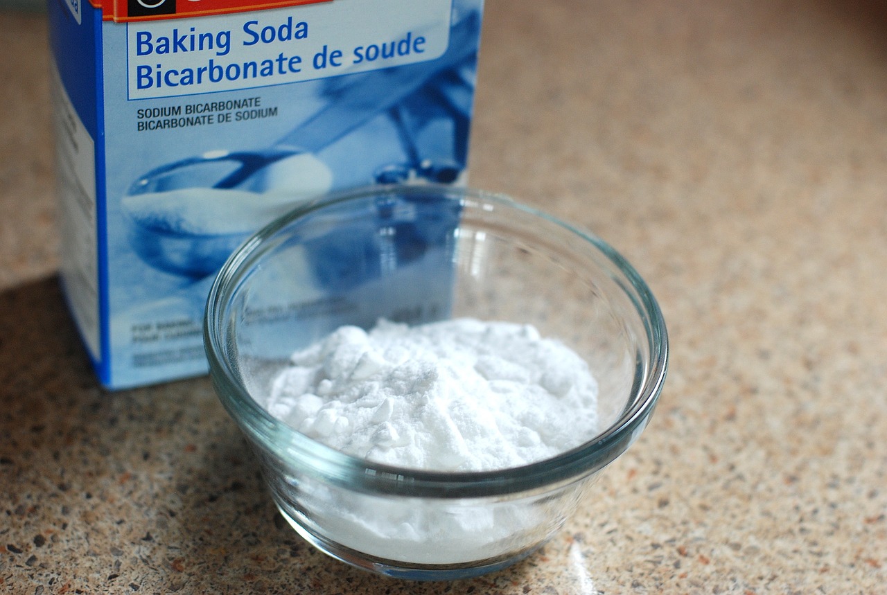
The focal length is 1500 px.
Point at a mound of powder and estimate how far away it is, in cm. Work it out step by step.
Location: (441, 395)
Edges: (273, 390), (595, 401)
Apparent size = sqrt((595 - 273)^2 + (401 - 390)^2) = 322 px
True size: about 6.6 cm
Depth = focal length * true size / apparent size = 1500 * 6.6 / 322 = 30.7 cm
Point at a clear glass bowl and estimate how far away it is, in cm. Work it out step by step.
Location: (427, 285)
Edges: (208, 345), (662, 385)
Apparent size = sqrt((662 - 208)^2 + (385 - 345)^2) = 456 px
True size: about 10.1 cm
Depth = focal length * true size / apparent size = 1500 * 10.1 / 456 = 33.2 cm
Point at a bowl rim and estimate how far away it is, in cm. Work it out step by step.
Location: (430, 478)
Edges: (206, 358), (657, 397)
Apparent size = sqrt((657 - 206)^2 + (397 - 358)^2) = 453 px
True size: about 8.6 cm
Depth = focal length * true size / apparent size = 1500 * 8.6 / 453 = 28.5 cm
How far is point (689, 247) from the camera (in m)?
0.407
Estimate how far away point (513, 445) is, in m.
0.299
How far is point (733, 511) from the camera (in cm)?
32.8
